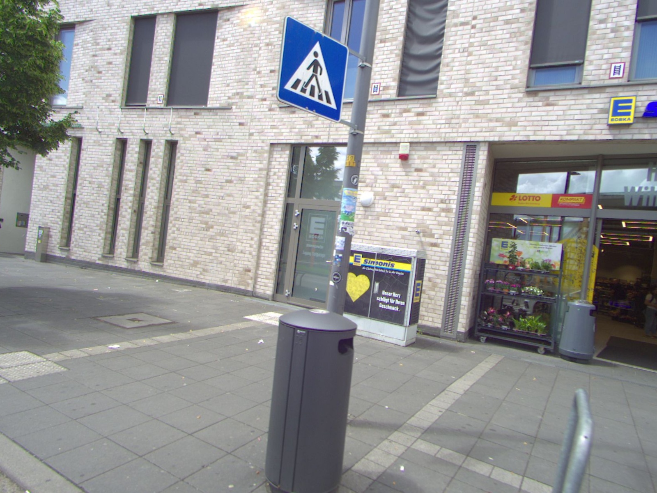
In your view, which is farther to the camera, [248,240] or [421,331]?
[248,240]

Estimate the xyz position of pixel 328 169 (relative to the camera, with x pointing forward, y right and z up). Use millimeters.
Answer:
(10587, 9, 1923)

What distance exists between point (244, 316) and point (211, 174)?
4.42 meters

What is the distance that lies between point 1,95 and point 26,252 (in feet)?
31.2

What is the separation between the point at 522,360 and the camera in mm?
6689

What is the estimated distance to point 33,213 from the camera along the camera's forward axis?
12.7m

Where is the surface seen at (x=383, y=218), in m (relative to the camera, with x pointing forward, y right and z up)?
(8.41, 1.15, 0.55)

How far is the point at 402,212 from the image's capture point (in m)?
8.26

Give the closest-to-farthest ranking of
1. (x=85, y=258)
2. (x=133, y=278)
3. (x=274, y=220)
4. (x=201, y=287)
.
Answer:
1. (x=274, y=220)
2. (x=201, y=287)
3. (x=133, y=278)
4. (x=85, y=258)

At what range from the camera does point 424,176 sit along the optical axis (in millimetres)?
8045

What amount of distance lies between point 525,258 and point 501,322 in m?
1.31

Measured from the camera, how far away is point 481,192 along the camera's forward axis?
7518mm

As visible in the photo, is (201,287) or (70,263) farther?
(70,263)

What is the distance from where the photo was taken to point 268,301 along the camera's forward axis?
949 centimetres

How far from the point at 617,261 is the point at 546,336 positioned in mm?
19011

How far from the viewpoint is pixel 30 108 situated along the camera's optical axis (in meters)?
8.20

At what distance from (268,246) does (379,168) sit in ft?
10.6

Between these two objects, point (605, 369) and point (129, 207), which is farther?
point (129, 207)

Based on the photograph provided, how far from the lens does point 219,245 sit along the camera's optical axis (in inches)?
407

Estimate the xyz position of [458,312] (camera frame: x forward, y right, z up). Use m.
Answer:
(7.56, 2.45, -1.20)

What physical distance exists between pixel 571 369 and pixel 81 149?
13557 mm

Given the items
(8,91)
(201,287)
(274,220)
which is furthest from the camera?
(201,287)

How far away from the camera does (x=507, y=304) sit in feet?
27.7
